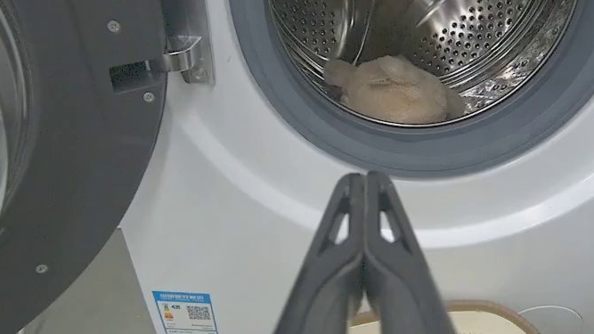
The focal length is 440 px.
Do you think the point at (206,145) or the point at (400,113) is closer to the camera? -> point at (206,145)
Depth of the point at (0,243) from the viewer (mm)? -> 336
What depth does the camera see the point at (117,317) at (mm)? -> 704
